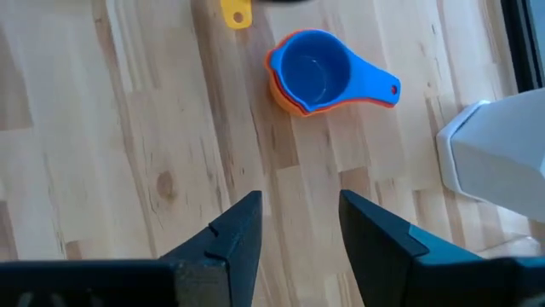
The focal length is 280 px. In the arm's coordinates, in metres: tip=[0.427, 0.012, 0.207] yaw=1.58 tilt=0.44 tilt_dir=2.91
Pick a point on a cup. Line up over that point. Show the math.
Cup: at (324, 78)
Where the gripper would land: (266, 182)
Gap right in the image ≈ 0.062 m
Gap up in the image ≈ 0.117 m
Image right, in the arm's axes = (cos(yaw), sin(yaw)) = (cos(1.58), sin(1.58)) = (-0.009, 1.000)
Image up, in the arm's axes = (-sin(yaw), cos(yaw)) = (-1.000, -0.009)
Move = gap right · image right + gap up · image up = 0.062 · (-0.009, 1.000) + 0.117 · (-1.000, -0.009) = (-0.118, 0.061) m
Target = tip + move = (0.427, 0.012) + (-0.118, 0.061) = (0.309, 0.073) m
Length of the move = √((-0.118)² + 0.061²) = 0.133 m
Lined up before moving (within 0.02 m)? 0.133 ≥ 0.02, so no
